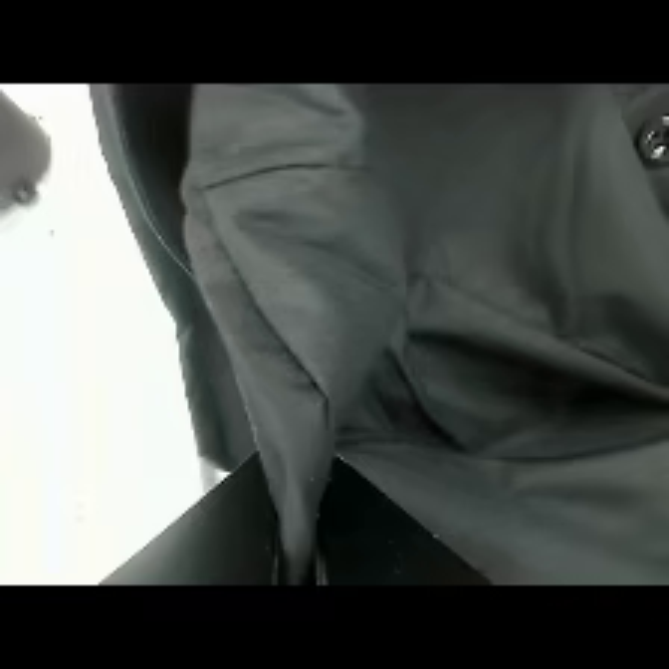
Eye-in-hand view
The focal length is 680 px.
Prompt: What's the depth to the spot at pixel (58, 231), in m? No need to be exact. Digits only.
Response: 0.56

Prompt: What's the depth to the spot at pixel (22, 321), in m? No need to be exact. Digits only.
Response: 0.53

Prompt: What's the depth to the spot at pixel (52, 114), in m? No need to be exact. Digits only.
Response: 0.64

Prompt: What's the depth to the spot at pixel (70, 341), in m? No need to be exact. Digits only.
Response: 0.50

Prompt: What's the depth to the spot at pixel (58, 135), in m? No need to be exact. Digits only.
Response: 0.62

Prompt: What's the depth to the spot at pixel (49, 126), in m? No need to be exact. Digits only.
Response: 0.63

